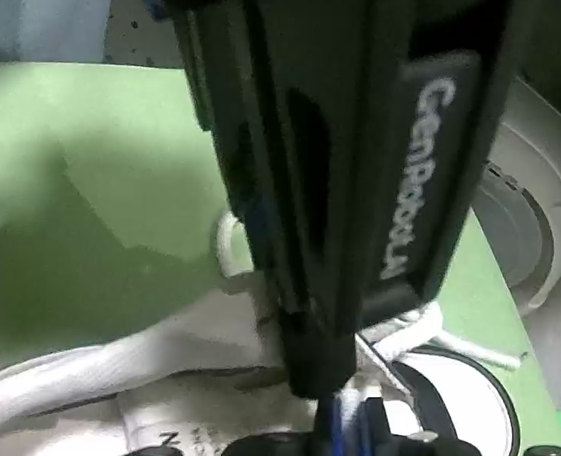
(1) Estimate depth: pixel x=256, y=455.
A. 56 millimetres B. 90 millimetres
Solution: B.
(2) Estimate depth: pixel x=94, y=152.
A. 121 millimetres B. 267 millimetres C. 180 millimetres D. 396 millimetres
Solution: B.
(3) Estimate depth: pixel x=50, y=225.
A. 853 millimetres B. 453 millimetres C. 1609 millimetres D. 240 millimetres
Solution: D.
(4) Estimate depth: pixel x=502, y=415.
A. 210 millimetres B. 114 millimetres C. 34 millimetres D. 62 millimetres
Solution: A.
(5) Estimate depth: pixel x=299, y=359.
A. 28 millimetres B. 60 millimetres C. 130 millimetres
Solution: C.
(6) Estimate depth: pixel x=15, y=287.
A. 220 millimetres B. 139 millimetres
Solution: A.
